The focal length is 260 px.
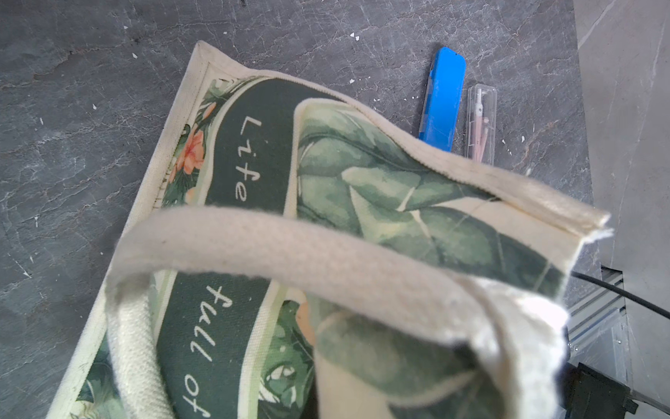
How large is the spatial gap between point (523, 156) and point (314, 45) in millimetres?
382

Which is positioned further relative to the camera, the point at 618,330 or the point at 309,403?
the point at 618,330

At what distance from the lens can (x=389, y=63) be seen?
337 millimetres

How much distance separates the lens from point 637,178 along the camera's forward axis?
480mm

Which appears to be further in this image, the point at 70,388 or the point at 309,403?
the point at 70,388

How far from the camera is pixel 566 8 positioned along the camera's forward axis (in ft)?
1.474

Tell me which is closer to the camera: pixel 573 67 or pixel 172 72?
pixel 172 72

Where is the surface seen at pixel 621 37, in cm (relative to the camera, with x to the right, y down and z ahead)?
(51.9, -29.0, 43.8)

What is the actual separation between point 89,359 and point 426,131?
43.0cm

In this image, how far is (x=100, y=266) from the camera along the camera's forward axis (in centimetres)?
25.2

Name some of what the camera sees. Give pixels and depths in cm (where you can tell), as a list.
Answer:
- loose blue case (442, 100): 34.9 cm
- loose clear case (482, 120)
- cloth handle (296, 252)

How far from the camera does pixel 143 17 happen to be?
25.1cm

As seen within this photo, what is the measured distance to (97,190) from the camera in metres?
0.248

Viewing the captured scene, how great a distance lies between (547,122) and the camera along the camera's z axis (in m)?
0.444

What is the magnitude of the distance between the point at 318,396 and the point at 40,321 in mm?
311

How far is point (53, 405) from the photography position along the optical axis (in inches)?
9.66

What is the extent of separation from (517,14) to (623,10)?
0.209 metres

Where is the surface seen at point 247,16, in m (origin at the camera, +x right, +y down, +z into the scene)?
(-0.095, -0.196, 0.279)
